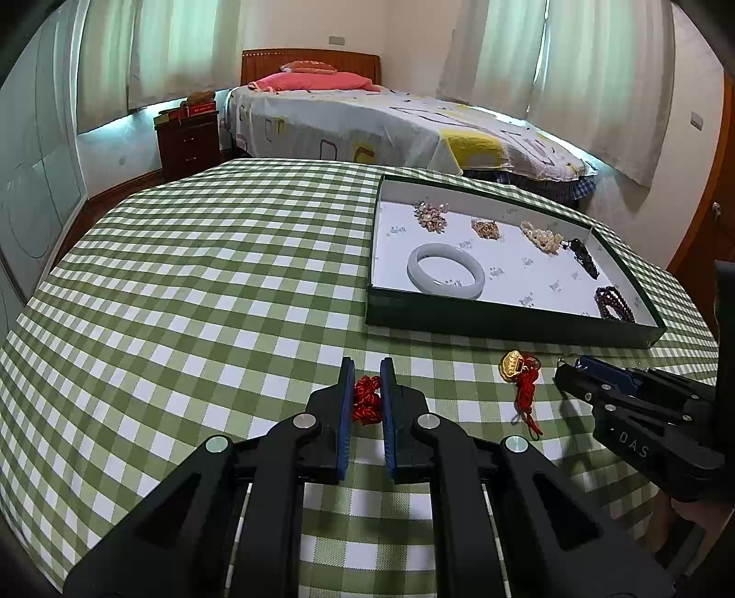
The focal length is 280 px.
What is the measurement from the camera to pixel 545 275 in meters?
0.26

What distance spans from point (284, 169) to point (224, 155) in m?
1.97

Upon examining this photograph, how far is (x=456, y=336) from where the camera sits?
0.19m

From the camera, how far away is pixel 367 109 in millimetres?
599

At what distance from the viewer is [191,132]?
4.557ft

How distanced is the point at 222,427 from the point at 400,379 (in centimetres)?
10.8

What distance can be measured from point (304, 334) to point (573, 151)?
6.040 feet

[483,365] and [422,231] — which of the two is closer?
[483,365]

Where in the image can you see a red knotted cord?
[367, 399]

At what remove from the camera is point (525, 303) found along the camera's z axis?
0.737 ft

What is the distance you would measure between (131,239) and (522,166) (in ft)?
2.98

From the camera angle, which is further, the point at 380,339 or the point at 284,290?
the point at 284,290

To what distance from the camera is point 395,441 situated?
73 mm

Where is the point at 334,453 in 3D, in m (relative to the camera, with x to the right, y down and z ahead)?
(-0.009, 0.043, 0.069)

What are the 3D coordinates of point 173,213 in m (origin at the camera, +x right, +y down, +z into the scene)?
(-0.250, -0.107, 0.290)

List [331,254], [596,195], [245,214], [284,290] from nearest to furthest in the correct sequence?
[284,290]
[331,254]
[245,214]
[596,195]

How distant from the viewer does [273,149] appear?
1.11 metres

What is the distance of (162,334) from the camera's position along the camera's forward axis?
16.3 cm
